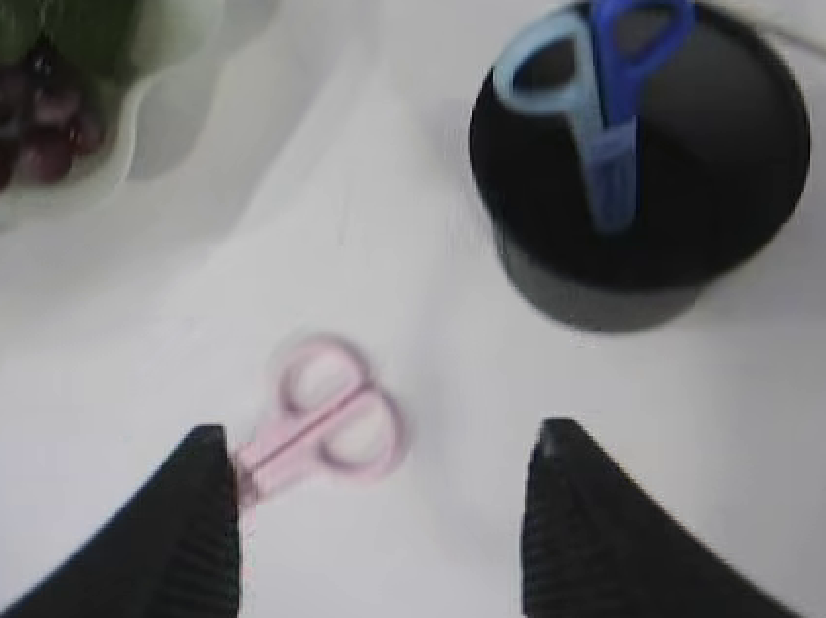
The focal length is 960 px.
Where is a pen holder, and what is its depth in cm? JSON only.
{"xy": [723, 114], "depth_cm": 27.4}
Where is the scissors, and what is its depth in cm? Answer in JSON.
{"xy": [597, 100], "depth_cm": 25.8}
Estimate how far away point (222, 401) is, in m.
0.349
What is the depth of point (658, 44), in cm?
24.4
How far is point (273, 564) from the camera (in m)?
0.334
